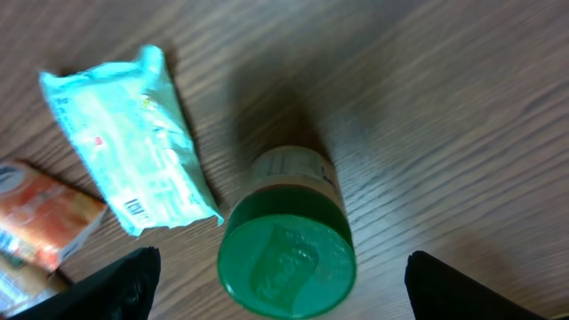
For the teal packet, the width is 7.0 cm.
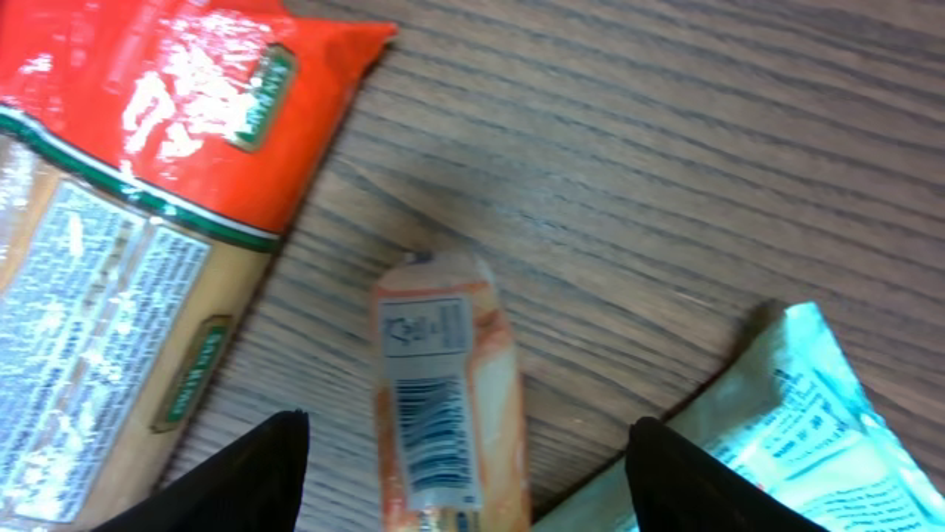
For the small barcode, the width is 1.2 cm.
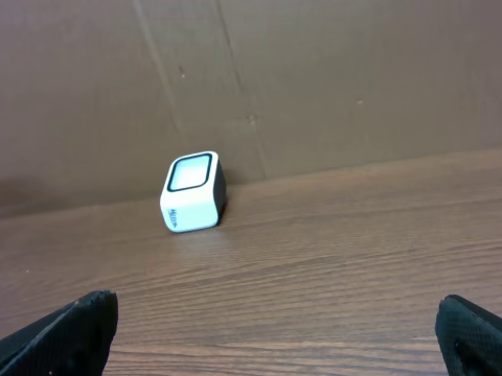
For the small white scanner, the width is 10.7 cm.
